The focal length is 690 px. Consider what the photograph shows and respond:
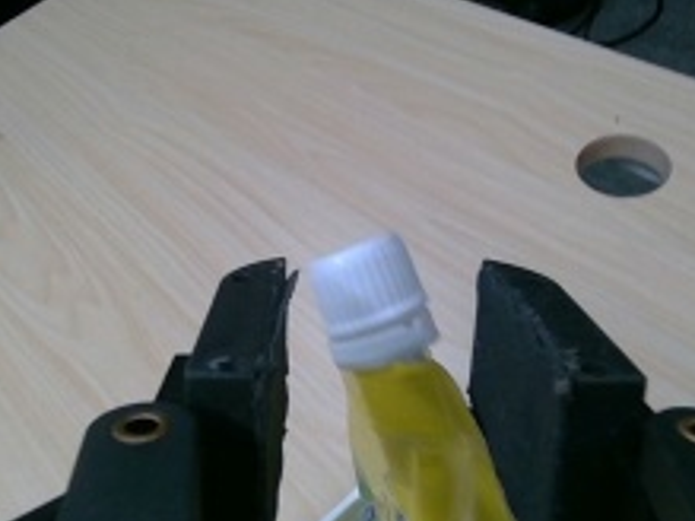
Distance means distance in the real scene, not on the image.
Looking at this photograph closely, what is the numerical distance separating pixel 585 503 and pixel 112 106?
1.670 ft

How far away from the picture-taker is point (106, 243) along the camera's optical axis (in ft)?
1.410

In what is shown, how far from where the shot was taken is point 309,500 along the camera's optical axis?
0.998ft

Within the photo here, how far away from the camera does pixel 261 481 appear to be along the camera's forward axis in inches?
3.00

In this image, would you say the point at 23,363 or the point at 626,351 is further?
the point at 23,363

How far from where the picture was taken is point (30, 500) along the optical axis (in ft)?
1.082

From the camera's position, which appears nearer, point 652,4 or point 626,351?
point 626,351

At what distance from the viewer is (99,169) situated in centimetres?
47.6

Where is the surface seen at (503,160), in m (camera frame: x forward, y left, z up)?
(0.408, -0.090, 0.058)

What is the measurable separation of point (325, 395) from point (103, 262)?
0.578ft

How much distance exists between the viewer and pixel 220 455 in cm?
7.5

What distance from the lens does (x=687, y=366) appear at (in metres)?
0.311

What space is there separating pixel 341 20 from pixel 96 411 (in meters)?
0.340

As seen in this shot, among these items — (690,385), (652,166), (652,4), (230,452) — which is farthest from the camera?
(652,4)

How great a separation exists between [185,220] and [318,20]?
0.209 metres

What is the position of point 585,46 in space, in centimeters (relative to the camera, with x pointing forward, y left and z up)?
(45.6, -15.4, 13.9)

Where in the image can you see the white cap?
[366, 300]

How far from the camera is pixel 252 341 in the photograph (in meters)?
0.080
